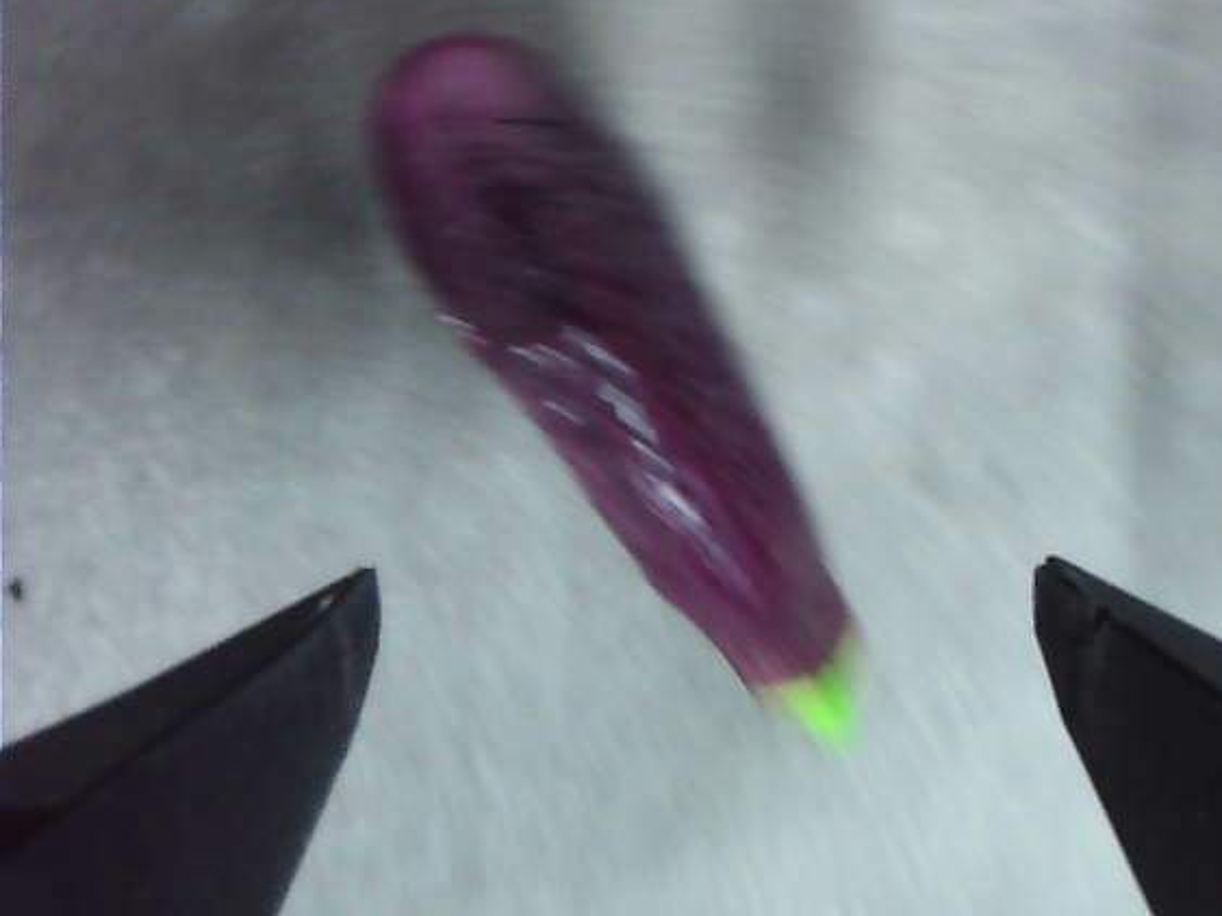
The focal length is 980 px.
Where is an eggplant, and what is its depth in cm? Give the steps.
Position in the image: (617, 385)
Edges: (549, 437), (717, 325)
Span in pixels = √((717 - 549)² + (437 - 325)²) = 202 px
True span ≈ 3.9 cm
Depth = focal length × true span / span in pixels = 980 × 3.9 / 202 = 18.9 cm
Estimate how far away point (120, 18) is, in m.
0.172
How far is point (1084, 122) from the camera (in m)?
0.266
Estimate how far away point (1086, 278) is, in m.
0.271
